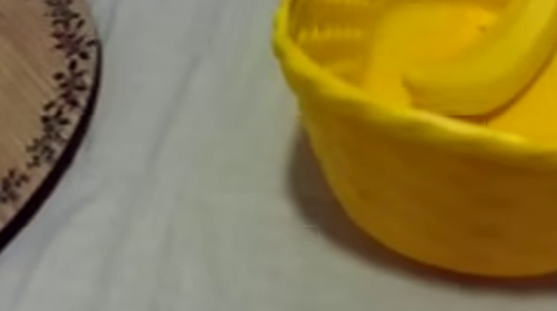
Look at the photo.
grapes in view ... false
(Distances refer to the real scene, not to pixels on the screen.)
line length the point at (535, 236) to the point at (458, 214) ... 0.033 m
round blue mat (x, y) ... no round blue mat in this image
the point at (189, 93) camera range ... 0.364 m
distance camera to the yellow basket at (493, 207) ... 0.232 m
